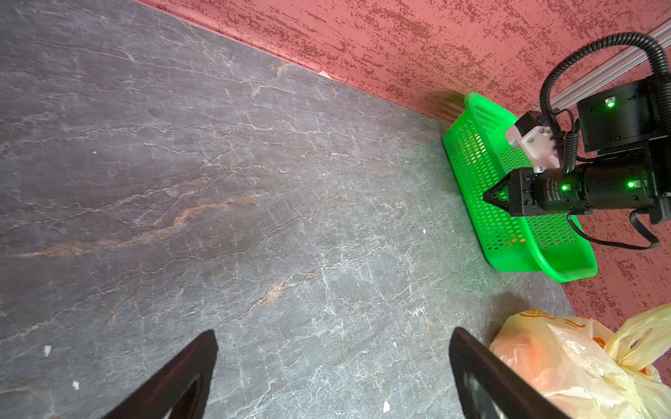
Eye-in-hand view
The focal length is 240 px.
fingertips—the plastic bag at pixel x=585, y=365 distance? About 40.9 cm
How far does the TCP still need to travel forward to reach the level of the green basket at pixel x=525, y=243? About 26.1 cm
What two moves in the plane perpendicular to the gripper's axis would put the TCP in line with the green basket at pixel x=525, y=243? 32.5 cm right and 13.8 cm down
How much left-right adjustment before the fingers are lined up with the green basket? 32.5 cm right
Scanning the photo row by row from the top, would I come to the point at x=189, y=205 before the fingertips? Yes
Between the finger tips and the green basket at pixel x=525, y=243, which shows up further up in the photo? The green basket at pixel x=525, y=243
